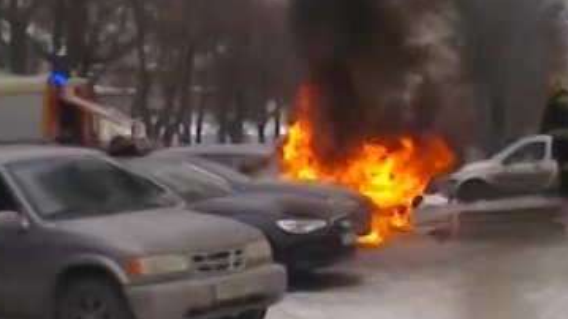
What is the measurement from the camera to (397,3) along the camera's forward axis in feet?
77.8

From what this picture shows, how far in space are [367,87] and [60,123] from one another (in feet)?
17.0

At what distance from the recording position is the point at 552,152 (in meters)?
27.1

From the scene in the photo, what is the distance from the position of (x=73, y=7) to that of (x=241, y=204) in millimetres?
19906

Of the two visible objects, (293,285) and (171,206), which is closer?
(171,206)

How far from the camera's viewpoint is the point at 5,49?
40.8 metres

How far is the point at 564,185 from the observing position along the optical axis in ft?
83.8

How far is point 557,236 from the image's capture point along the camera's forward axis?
1945 centimetres

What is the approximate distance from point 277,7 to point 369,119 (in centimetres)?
497

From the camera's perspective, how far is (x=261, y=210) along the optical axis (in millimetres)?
14496

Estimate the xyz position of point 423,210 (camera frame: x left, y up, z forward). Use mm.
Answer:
(-2632, -972, 27091)

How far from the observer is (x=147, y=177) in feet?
43.3

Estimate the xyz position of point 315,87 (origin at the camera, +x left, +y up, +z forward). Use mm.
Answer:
(-523, 1188, 23700)

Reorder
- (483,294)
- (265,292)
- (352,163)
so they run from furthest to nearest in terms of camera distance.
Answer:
(352,163) → (483,294) → (265,292)

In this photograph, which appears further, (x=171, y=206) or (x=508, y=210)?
(x=508, y=210)

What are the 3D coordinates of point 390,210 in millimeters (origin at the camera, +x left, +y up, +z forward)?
(-1592, -773, 21541)

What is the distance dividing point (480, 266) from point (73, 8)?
1947cm

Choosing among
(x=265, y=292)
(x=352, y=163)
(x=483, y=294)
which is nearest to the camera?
(x=265, y=292)

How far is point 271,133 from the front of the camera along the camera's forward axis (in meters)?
63.1

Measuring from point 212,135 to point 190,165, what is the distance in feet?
159

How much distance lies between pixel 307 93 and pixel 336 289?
954cm

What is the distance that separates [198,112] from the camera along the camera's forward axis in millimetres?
52737
